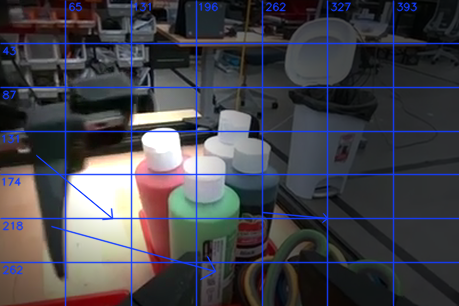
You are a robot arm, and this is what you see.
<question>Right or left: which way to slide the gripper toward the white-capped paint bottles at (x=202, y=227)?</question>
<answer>Left.</answer>
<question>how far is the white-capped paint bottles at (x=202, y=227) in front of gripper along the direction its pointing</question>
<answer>Approximately 124 mm.</answer>
